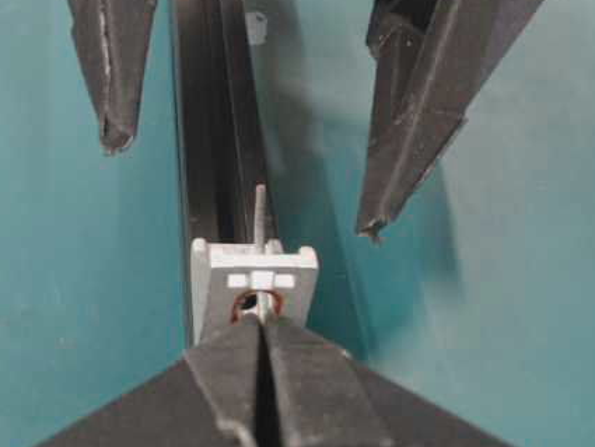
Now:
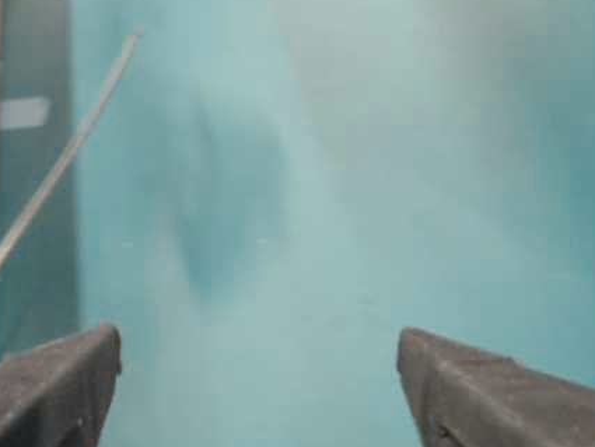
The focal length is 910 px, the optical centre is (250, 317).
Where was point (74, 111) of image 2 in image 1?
[303, 27]
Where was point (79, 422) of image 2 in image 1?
on the gripper
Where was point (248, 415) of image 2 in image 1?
[570, 403]
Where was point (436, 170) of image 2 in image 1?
out of view
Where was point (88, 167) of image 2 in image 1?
[330, 92]
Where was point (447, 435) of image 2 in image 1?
on the gripper
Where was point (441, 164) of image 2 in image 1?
out of view
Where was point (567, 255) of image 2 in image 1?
out of view
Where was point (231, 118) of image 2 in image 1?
hidden
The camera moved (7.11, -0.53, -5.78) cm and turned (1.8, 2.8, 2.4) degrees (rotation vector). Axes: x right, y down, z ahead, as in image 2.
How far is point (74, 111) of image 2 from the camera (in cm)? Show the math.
In image 1: (303, 27)
Lens distortion: small
With the camera's turn undone = (303, 27) rotated by (-1.8, -2.8, -2.4) degrees = (247, 58)
Disparity in x = 247 − 74 = 173 px
Pixels from centre = 247 − 250 = -3 px
Depth = (focal length × move right − pixels from centre × move ahead) ÷ disparity = (910 × 7.11 − (-3) × (-5.78)) ÷ 173 = (6470.1 − 17.34) ÷ 173 = 6452.76 ÷ 173 = 37.3 cm
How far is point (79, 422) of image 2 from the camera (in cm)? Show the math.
In image 1: it moves with the camera, so can't triangulate
Depth by eye ≈ 13.3 cm
